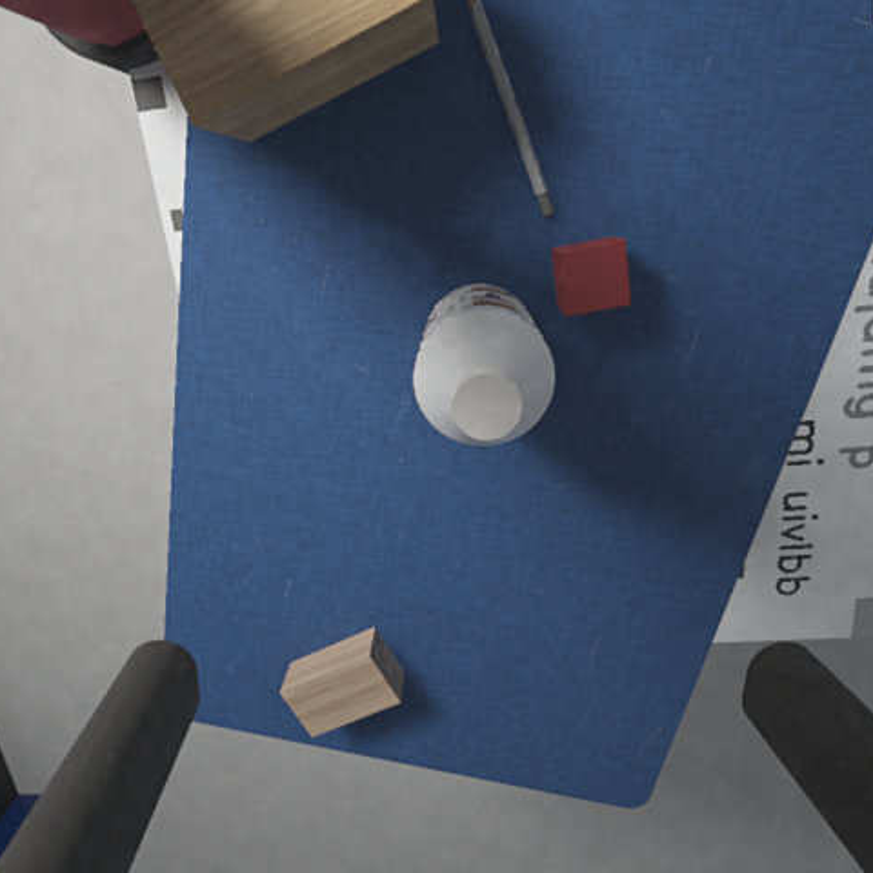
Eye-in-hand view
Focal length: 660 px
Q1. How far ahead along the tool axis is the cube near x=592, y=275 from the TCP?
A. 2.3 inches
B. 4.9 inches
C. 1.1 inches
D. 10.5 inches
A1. D. 10.5 inches

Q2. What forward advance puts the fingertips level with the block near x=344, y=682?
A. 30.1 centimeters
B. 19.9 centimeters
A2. A. 30.1 centimeters

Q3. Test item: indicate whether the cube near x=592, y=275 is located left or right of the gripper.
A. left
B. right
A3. B. right

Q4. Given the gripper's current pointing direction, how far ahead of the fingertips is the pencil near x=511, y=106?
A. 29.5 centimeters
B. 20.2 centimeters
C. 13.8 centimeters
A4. A. 29.5 centimeters

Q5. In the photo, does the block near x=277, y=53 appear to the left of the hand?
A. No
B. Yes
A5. B. Yes

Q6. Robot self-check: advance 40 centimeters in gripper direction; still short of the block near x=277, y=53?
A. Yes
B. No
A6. B. No

